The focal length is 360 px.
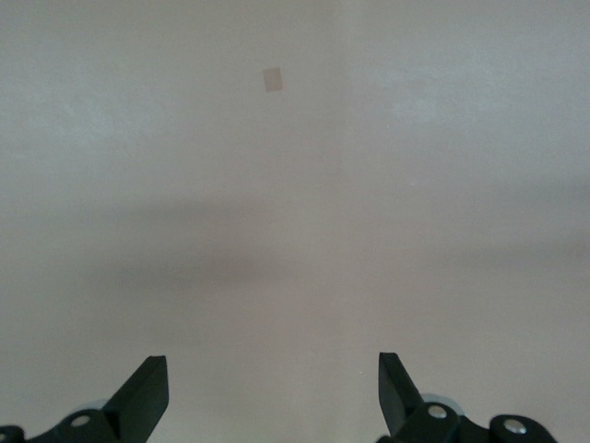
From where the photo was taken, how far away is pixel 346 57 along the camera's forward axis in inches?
18.84

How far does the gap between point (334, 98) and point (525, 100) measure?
0.849 ft

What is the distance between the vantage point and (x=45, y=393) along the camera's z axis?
0.62 m

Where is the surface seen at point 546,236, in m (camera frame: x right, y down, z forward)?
(0.366, 0.016, 0.521)

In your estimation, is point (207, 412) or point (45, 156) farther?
point (207, 412)

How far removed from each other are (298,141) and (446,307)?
34.0cm

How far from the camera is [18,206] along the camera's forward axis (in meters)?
0.54

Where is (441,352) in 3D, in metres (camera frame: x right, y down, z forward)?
(0.230, 0.203, 0.569)

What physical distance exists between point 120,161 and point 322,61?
323mm

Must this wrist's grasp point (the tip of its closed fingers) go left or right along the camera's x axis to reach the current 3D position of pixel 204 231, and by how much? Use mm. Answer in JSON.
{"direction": "left", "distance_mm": 131}

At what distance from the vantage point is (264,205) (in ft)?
1.73

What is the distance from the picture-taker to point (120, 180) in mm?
528

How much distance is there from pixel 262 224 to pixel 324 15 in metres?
0.30

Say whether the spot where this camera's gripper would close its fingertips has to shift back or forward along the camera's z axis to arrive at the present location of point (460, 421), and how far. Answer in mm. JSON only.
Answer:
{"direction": "back", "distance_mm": 64}

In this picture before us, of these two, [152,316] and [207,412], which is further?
[207,412]

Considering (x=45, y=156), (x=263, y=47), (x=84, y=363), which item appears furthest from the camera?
(x=84, y=363)

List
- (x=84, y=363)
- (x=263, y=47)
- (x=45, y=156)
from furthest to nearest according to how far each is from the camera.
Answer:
1. (x=84, y=363)
2. (x=45, y=156)
3. (x=263, y=47)

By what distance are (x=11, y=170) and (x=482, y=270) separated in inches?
28.51

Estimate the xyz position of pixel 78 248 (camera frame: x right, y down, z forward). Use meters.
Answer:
(-0.342, 0.036, 0.554)

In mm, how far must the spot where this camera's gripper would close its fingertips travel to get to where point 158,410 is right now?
52

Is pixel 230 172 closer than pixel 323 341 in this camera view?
Yes

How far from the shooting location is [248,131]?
1.659 ft

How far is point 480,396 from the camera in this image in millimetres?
584

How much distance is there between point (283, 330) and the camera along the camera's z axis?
0.57 m

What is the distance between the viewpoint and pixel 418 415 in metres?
0.10

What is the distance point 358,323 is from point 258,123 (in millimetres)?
340

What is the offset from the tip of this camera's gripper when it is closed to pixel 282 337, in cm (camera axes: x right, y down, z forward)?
(-1.4, 11.8, 41.1)
